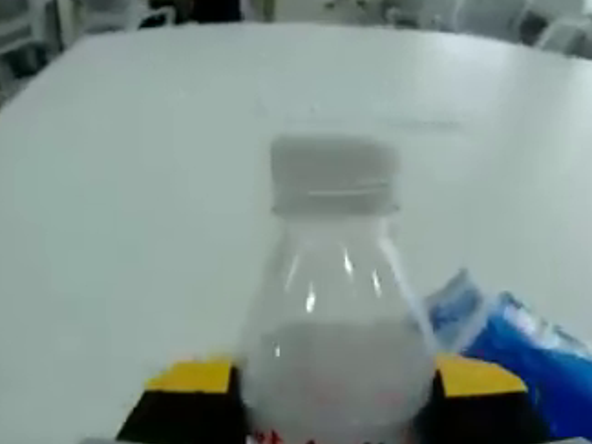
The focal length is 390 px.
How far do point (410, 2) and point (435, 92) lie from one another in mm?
2474

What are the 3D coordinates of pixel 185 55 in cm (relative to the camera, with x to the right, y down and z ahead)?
(-22.2, -32.0, 68.9)

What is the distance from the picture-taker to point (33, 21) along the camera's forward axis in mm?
1898

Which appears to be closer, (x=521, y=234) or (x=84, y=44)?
(x=521, y=234)

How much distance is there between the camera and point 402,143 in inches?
17.52

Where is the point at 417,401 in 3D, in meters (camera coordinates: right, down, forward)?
(0.028, 0.043, 0.082)

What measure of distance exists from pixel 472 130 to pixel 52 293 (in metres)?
0.527

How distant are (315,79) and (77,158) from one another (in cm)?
38.3

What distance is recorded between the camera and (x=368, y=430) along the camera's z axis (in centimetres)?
7.9

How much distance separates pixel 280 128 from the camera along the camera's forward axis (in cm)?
45.8

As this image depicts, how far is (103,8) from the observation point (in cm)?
193.2

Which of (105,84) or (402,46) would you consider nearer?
(105,84)

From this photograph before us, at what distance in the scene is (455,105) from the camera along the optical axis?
55.9 centimetres

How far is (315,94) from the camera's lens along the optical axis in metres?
0.550

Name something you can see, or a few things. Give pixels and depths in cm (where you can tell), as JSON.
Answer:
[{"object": "round white table", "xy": [190, 148], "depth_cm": 41.6}, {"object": "packet", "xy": [556, 379], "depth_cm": 14.2}, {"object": "clear plastic water bottle", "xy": [326, 368]}]

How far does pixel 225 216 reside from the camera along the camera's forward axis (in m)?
0.331

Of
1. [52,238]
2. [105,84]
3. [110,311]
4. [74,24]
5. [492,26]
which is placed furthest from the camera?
[74,24]

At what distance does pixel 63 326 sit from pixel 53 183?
19.1cm
